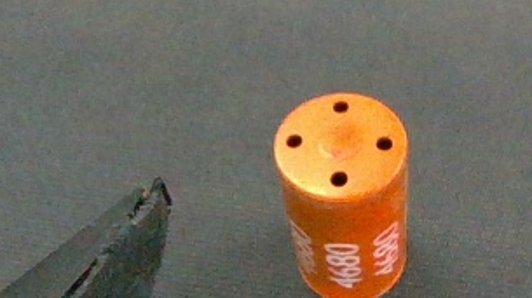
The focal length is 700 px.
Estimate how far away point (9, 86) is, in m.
0.367
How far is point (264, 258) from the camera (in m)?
0.293
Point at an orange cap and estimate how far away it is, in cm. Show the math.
Location: (342, 147)
Edges: (285, 198), (405, 198)
Span in pixels = 405 − 285 = 120 px
Real span ≈ 4.1 cm
Depth = focal length × real span / span in pixels = 700 × 4.1 / 120 = 23.9 cm
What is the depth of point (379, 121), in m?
0.244
